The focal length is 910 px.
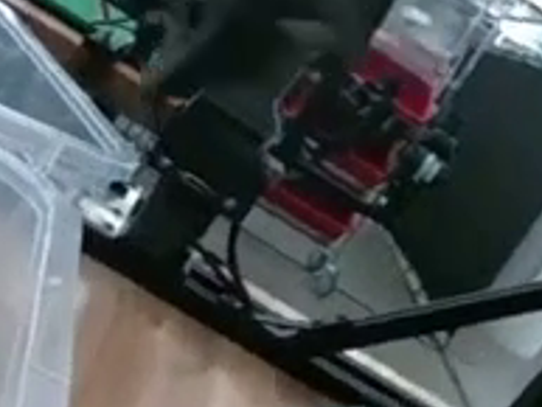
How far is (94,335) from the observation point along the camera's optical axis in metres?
0.604

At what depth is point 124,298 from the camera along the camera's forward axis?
2.284 ft

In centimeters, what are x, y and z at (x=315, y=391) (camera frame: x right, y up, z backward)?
(3.8, -16.2, -77.0)

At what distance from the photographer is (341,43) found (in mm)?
551

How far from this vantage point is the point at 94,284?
68.2cm

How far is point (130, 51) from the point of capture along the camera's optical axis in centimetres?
195.3

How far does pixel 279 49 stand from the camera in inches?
22.34

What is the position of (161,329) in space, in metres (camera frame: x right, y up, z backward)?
(-0.083, -0.097, -0.685)

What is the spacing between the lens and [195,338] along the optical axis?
27.82 inches

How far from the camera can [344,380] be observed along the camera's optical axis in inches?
30.65

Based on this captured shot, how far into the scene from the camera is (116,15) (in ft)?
7.115
